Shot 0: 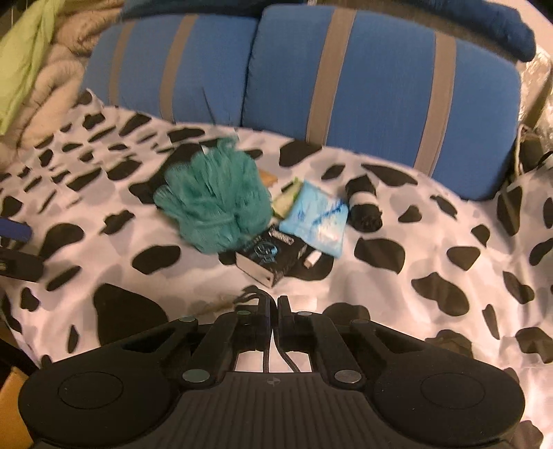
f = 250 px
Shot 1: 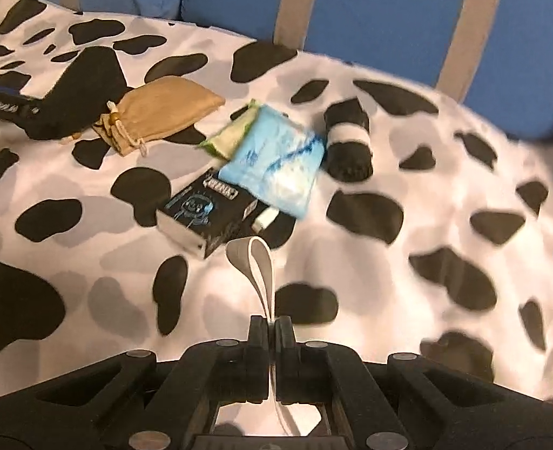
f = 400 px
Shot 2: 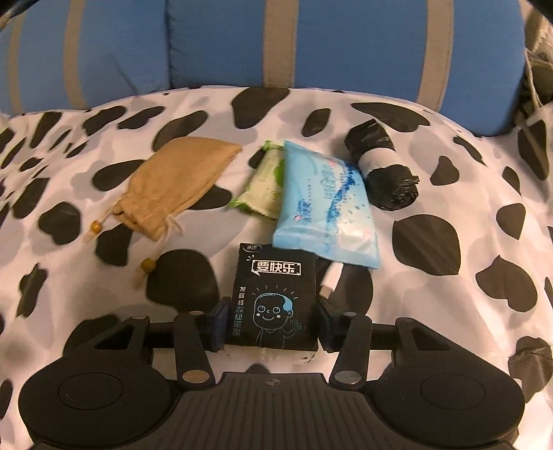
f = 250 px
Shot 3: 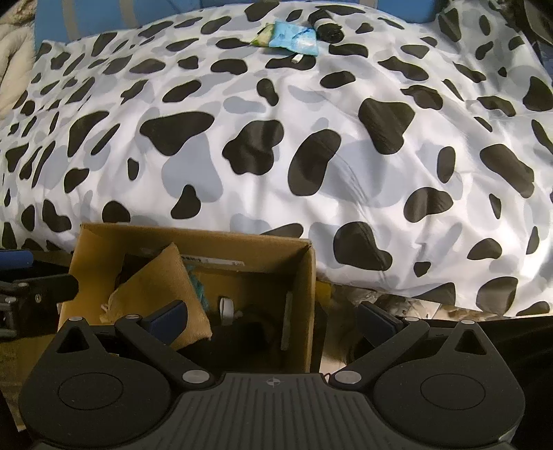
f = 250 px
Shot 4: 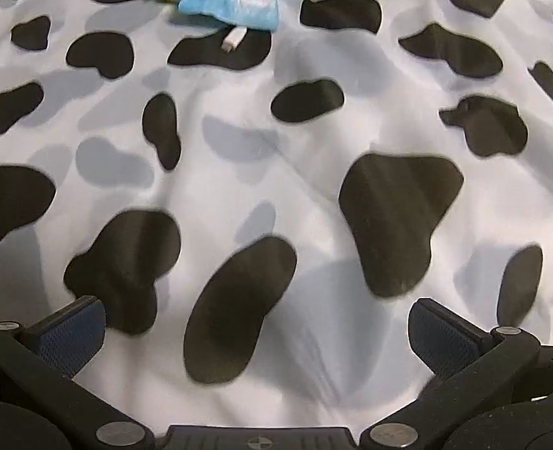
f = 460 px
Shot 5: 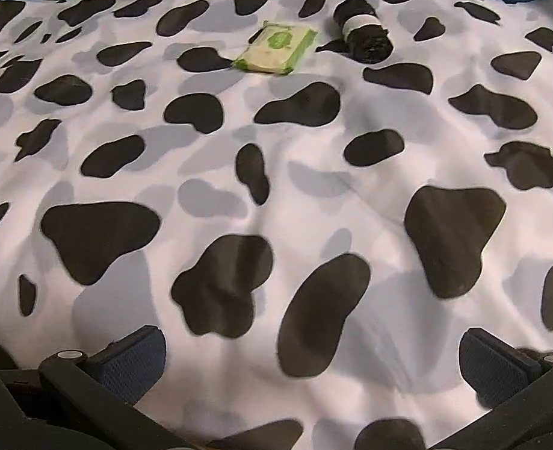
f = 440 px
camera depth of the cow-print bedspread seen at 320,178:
34 cm
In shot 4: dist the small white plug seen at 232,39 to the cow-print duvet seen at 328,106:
11 cm
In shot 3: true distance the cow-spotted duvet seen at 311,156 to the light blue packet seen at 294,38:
24 cm
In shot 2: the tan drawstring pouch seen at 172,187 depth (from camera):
22 cm
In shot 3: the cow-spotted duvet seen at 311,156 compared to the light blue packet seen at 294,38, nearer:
the cow-spotted duvet
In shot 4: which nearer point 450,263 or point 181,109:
point 450,263
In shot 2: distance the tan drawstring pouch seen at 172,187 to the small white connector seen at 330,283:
16 cm
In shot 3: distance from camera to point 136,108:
31 cm
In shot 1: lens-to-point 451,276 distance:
31 cm
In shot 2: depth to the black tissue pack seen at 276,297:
13 cm
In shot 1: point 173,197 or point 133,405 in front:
point 133,405
